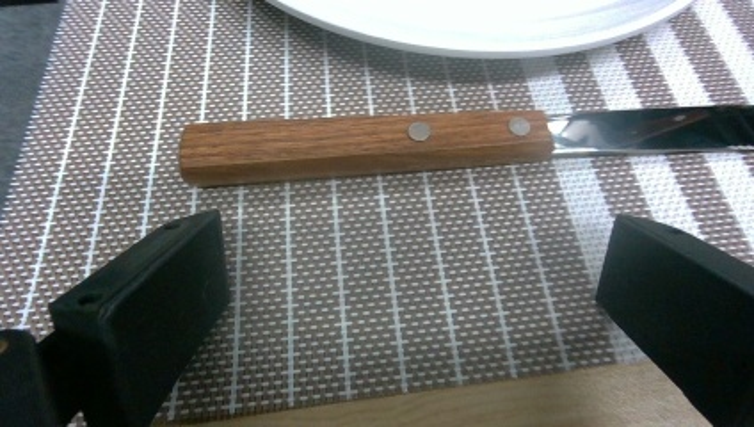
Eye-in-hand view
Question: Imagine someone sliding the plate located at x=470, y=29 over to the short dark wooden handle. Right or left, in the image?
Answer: left

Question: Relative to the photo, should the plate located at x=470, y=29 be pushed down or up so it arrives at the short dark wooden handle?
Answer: down

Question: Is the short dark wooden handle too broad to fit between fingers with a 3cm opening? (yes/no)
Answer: no

